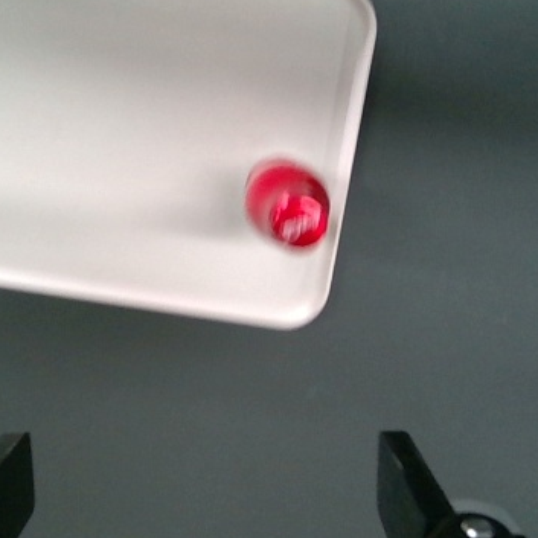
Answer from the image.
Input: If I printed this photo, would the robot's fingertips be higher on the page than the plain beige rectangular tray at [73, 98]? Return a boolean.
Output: False.
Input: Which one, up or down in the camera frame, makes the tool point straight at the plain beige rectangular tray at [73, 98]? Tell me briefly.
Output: Up in the wrist-cam view.
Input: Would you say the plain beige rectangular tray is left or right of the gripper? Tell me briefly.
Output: Left.
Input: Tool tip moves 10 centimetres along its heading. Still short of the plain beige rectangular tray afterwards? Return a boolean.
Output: true
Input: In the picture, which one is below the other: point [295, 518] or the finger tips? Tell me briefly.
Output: In the picture, point [295, 518] is below the finger tips.
